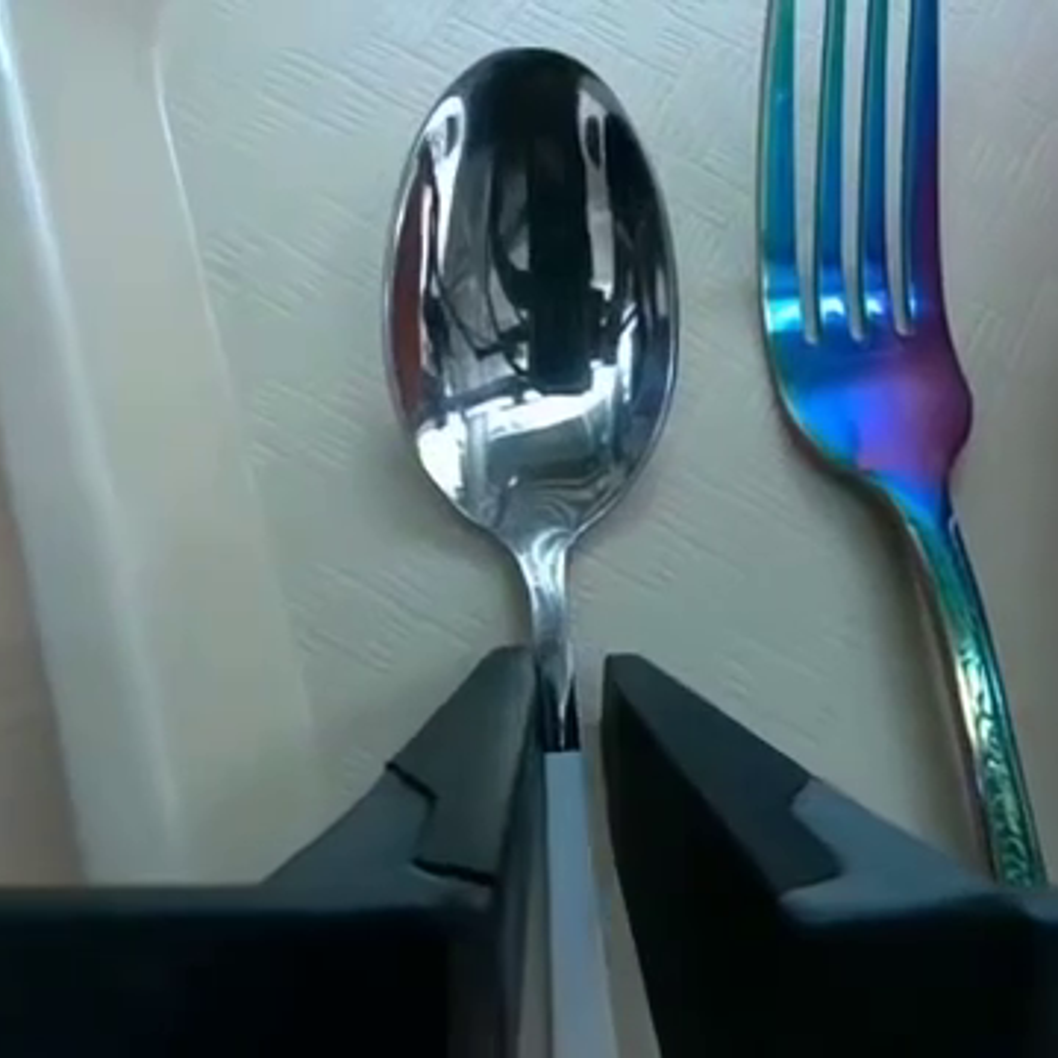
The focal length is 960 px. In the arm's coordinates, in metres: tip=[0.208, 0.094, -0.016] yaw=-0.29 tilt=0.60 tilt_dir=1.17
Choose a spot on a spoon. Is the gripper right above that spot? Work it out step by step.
Spoon: pixel (533, 280)
Spot straight below the gripper: (583, 705)
Offset right in the image ~ -0.007 m
Offset up in the image ~ 0.050 m
Image right, in the arm's axes = (cos(yaw), sin(yaw)) = (cos(-0.29), sin(-0.29)) = (0.958, -0.286)
Image up, in the arm's axes = (-sin(yaw), cos(yaw)) = (0.286, 0.958)
Move = offset right * image right + offset up * image up = -0.007 * (0.958, -0.286) + 0.050 * (0.286, 0.958) = (0.008, 0.050) m
New position = tip + move = (0.208, 0.094) + (0.008, 0.050) = (0.216, 0.144) m
Distance to move = sqrt(0.008**2 + 0.050**2) = 0.051 m
Lined up (within 0.02 m)? 0.051 >= 0.02, so no
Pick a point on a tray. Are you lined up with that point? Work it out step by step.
Tray: pixel (83, 504)
Spot straight below the gripper: (583, 705)
Offset right in the image ~ -0.058 m
Offset up in the image ~ 0.022 m
Image right, in the arm's axes = (cos(yaw), sin(yaw)) = (cos(-0.29), sin(-0.29)) = (0.958, -0.286)
Image up, in the arm's axes = (-sin(yaw), cos(yaw)) = (0.286, 0.958)
Move = offset right * image right + offset up * image up = -0.058 * (0.958, -0.286) + 0.022 * (0.286, 0.958) = (-0.049, 0.038) m
New position = tip + move = (0.208, 0.094) + (-0.049, 0.038) = (0.159, 0.132) m
Distance to move = sqrt((-0.049)**2 + 0.038**2) = 0.062 m
Lined up (within 0.02 m)? 0.062 >= 0.02, so no
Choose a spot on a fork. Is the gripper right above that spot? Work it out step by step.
Fork: pixel (883, 383)
Spot straight below the gripper: (583, 705)
Offset right in the image ~ 0.041 m
Offset up in the image ~ 0.042 m
Image right, in the arm's axes = (cos(yaw), sin(yaw)) = (cos(-0.29), sin(-0.29)) = (0.958, -0.286)
Image up, in the arm's axes = (-sin(yaw), cos(yaw)) = (0.286, 0.958)
Move = offset right * image right + offset up * image up = 0.041 * (0.958, -0.286) + 0.042 * (0.286, 0.958) = (0.051, 0.029) m
New position = tip + move = (0.208, 0.094) + (0.051, 0.029) = (0.259, 0.123) m
Distance to move = sqrt(0.051**2 + 0.029**2) = 0.059 m
Lined up (within 0.02 m)? 0.059 >= 0.02, so no
